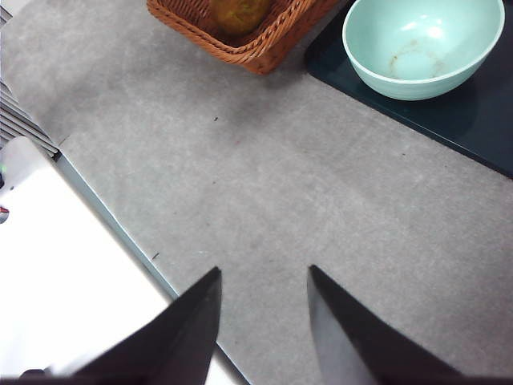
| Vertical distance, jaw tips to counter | 0.18 m |
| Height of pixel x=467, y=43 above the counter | 0.02 m |
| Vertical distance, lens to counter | 0.30 m |
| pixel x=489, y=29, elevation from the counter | 0.05 m |
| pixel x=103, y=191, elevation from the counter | 0.00 m |
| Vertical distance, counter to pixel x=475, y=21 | 0.03 m |
